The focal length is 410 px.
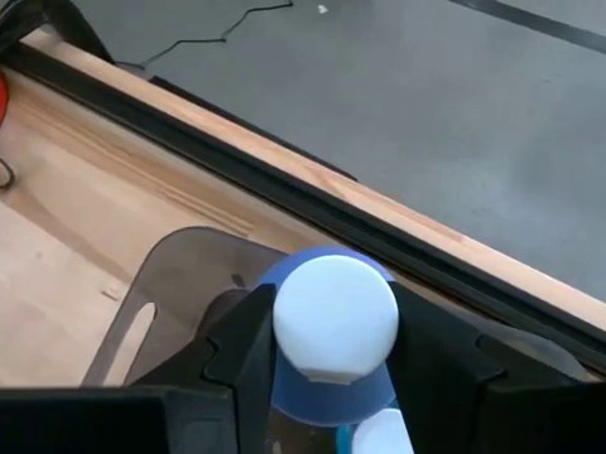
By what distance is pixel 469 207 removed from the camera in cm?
116.9

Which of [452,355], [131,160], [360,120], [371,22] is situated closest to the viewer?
[452,355]

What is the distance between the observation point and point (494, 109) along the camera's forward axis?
129.0cm

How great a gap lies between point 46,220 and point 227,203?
134 mm

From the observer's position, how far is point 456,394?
0.065 meters

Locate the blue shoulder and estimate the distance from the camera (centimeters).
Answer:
(284, 380), 10.7 centimeters

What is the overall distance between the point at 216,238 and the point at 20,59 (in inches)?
9.57

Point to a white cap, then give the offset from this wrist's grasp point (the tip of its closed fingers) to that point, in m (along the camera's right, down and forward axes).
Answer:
(336, 317), offset (-0.001, 0.001, -0.021)

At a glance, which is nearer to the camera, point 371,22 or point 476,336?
point 476,336

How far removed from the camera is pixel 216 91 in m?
1.366

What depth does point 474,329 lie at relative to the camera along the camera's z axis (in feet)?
0.251

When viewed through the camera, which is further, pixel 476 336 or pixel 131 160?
pixel 131 160

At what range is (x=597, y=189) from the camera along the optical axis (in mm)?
1174

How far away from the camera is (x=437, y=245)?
0.832 feet

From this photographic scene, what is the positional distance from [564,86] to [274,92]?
36.68 inches

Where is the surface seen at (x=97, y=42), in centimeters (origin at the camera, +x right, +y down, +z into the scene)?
(-19.3, -17.4, 37.7)

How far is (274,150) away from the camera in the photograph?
292 millimetres

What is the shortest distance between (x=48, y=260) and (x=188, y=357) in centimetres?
26.6

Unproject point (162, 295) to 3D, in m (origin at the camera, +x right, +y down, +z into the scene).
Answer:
(-0.089, 0.044, 0.257)
